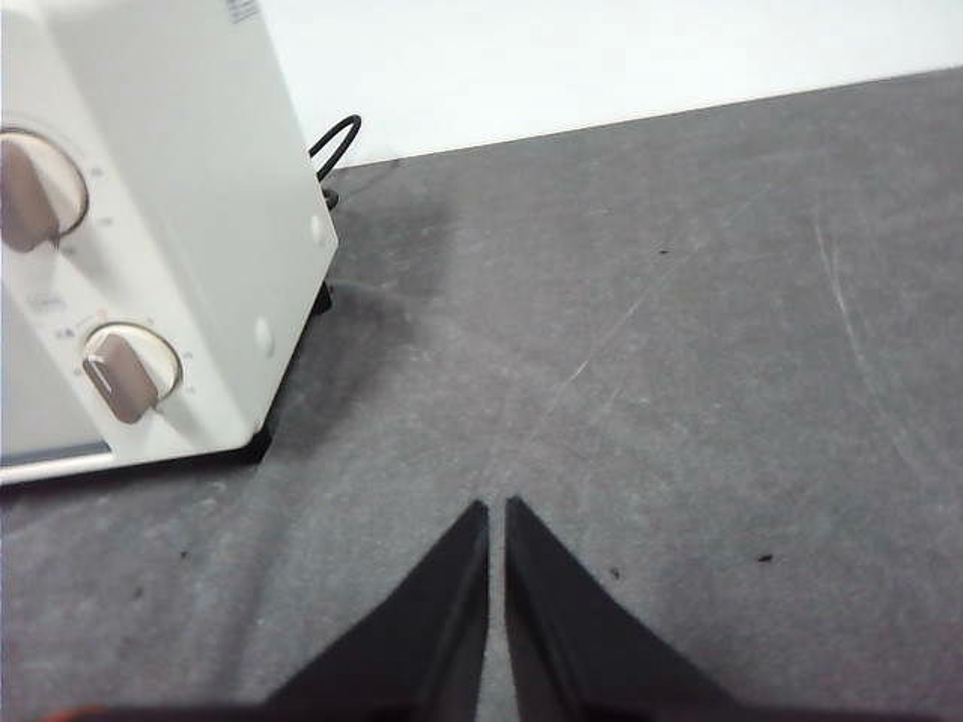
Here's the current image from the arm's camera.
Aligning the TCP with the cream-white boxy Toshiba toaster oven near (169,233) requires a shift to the left.
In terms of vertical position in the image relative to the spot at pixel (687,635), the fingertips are further up.
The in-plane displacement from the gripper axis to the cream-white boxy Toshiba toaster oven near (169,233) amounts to 0.120 m to the left and 0.024 m up.
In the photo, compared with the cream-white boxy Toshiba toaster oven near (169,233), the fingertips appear lower.
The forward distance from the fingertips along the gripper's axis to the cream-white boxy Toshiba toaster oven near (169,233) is 0.147 m.
